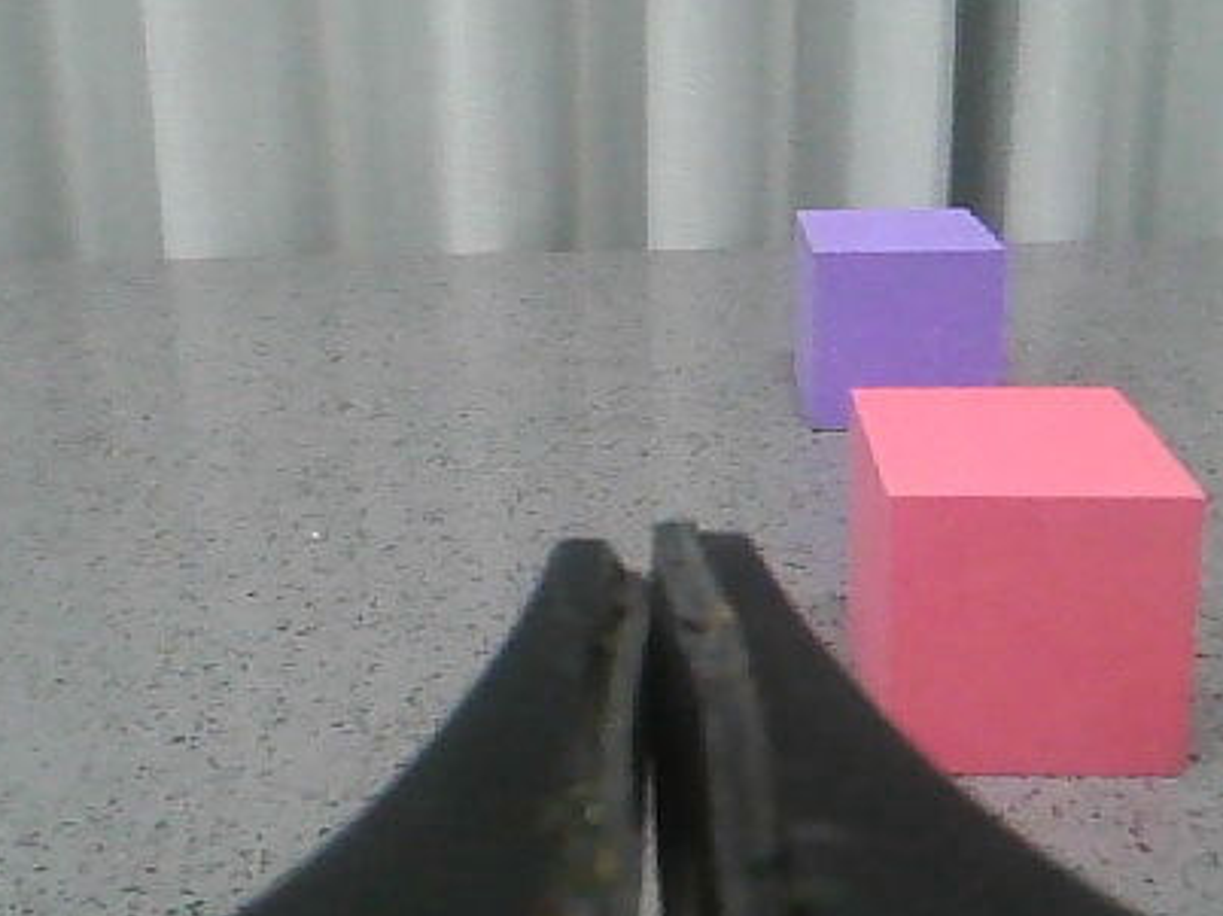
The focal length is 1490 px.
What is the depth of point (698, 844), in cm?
9.2
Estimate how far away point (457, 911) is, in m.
0.066
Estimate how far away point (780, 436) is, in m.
0.479
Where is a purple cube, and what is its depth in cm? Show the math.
Location: (902, 287)
Edges: (798, 318), (1002, 318)
Size in pixels = 1002 - 798 = 204 px
True size ~ 6.4 cm
Depth = focal length * true size / size in pixels = 1490 * 6.4 / 204 = 46.7 cm
